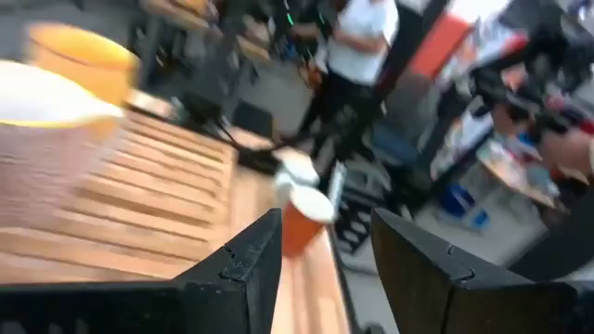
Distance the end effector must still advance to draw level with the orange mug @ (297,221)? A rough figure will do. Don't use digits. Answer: thirty-nine centimetres
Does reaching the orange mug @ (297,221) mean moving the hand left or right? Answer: left
